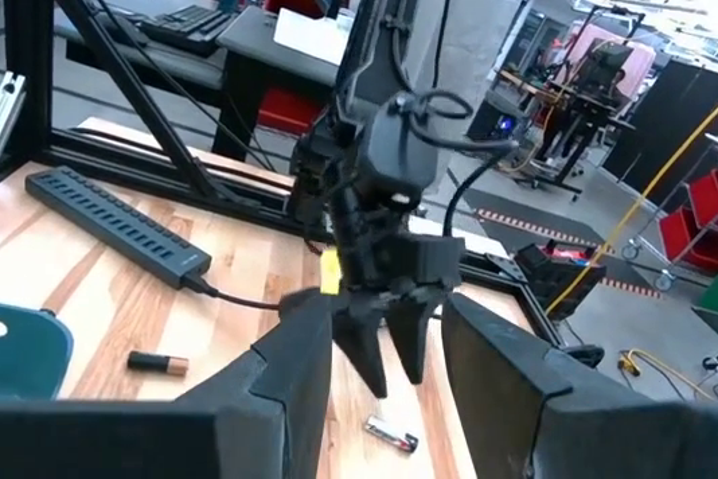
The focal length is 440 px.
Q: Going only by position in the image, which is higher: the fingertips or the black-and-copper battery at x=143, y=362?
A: the fingertips
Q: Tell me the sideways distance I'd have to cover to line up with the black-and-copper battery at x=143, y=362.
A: left by 181 millimetres
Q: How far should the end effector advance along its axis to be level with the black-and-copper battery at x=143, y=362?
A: 211 millimetres
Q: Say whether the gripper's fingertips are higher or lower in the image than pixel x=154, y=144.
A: lower
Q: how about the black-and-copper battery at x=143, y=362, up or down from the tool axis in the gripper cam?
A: down
